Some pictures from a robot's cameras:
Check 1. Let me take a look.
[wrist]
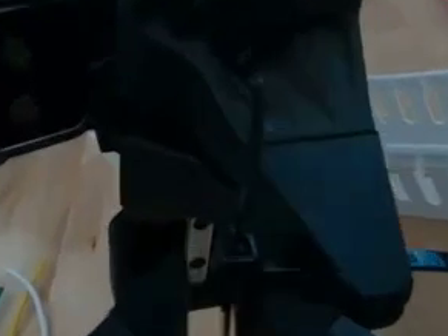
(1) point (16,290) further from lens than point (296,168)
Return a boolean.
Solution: True
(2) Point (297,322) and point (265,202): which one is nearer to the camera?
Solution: point (297,322)
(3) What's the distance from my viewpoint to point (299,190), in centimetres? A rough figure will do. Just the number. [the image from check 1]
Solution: 10
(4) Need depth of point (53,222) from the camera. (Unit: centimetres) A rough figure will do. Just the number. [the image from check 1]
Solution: 44
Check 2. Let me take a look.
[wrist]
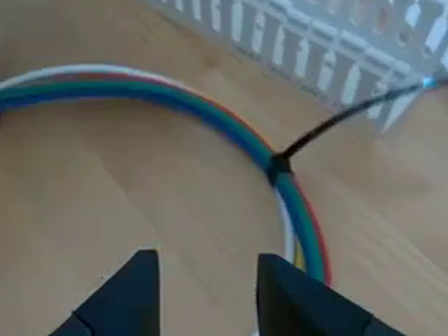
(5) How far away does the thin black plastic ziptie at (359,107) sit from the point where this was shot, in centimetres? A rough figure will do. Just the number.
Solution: 26
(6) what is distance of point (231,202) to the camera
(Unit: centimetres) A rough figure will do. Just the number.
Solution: 25
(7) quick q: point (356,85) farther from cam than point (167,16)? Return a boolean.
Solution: False
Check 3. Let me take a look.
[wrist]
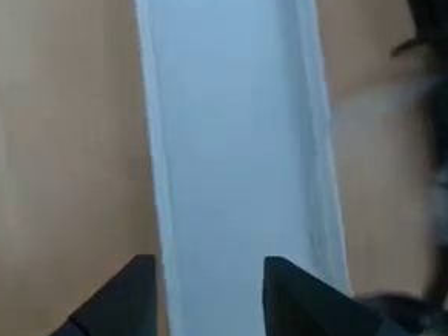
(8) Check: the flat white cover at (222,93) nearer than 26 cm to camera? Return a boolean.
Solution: True
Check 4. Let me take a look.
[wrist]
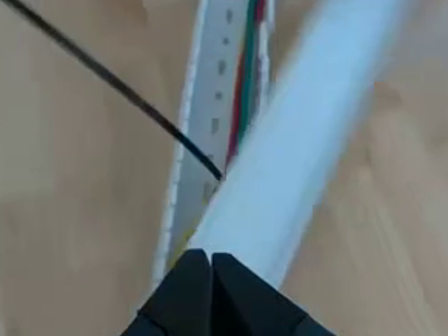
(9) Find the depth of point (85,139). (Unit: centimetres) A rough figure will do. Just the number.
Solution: 33
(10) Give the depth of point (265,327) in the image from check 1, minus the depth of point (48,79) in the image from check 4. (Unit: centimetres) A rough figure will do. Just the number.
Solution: -27
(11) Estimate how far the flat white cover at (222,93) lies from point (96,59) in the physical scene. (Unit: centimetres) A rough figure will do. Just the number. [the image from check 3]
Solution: 4
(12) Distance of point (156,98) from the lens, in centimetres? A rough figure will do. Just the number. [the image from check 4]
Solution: 36
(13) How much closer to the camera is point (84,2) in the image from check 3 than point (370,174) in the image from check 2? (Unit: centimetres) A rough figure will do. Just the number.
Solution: 11
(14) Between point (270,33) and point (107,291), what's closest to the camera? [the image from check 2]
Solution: point (107,291)
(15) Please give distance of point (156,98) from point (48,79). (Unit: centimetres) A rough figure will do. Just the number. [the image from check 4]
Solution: 8
